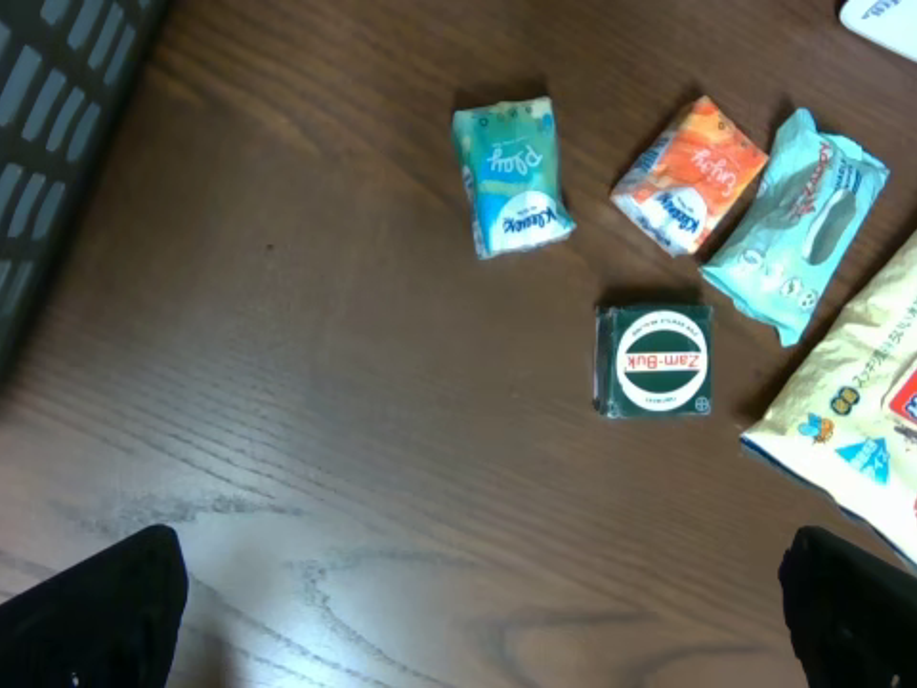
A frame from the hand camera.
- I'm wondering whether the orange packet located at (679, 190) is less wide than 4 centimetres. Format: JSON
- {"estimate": false}
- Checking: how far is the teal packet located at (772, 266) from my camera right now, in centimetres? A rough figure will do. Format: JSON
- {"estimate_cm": 34}
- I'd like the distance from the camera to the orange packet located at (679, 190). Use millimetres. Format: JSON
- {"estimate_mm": 331}
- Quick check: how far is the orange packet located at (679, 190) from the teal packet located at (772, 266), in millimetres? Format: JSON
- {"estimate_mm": 69}
